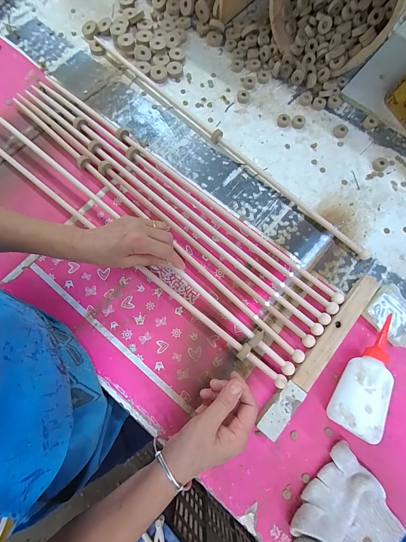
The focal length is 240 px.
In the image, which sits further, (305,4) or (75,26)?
(75,26)

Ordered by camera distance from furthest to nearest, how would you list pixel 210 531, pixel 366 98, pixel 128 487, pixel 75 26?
pixel 210 531, pixel 75 26, pixel 366 98, pixel 128 487

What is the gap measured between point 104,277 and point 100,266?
0.019m

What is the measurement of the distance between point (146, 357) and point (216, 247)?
0.213 m

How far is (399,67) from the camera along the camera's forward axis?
48.9 centimetres

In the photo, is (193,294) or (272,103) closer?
(193,294)

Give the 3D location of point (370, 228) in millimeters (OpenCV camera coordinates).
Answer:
(301, -76, 424)

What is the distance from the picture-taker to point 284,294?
0.389 meters

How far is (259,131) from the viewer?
47.1cm

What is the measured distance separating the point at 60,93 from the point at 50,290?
399 mm

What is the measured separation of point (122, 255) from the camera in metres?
0.335

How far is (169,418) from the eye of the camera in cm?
34.5

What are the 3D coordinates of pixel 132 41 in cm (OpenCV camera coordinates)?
(-15.0, -48.8, 50.1)

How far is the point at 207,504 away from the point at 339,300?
2.601ft

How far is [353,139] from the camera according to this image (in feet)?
1.530

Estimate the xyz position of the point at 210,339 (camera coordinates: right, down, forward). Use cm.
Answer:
(1.2, 10.9, 37.4)

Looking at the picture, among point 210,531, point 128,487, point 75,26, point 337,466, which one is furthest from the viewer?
point 210,531

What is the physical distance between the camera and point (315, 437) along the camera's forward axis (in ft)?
1.127

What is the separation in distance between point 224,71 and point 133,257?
46.5 cm

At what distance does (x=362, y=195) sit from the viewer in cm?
43.9

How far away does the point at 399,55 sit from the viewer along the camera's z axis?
19.50 inches

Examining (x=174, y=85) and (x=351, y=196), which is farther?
(x=174, y=85)

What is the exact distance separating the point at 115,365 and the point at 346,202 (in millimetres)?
491
